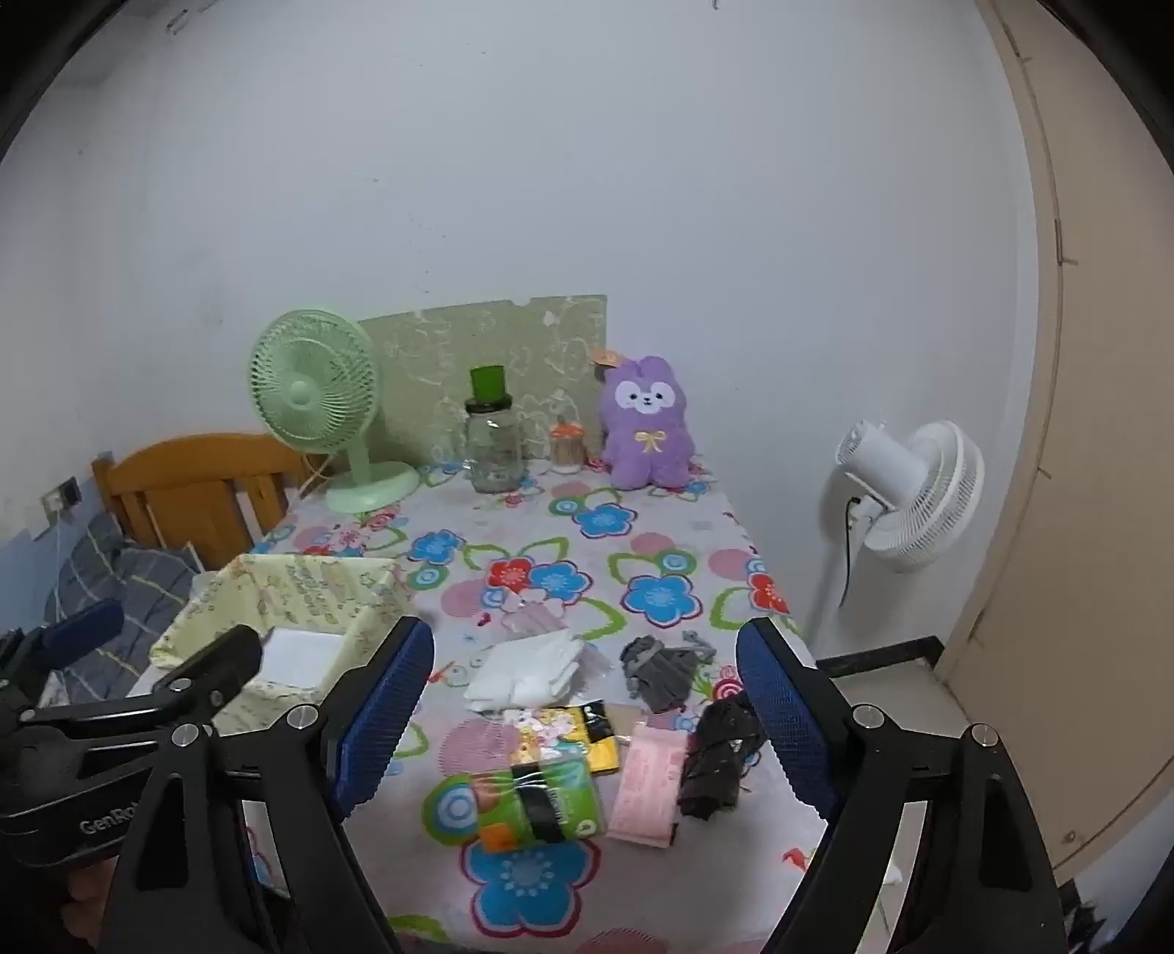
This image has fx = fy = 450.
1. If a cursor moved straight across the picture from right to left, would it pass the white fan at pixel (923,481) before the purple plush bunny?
Yes.
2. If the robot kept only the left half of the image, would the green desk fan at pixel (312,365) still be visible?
Yes.
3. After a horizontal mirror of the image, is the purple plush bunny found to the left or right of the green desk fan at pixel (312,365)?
Left.
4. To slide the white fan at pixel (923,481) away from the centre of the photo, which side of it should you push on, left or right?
Left.
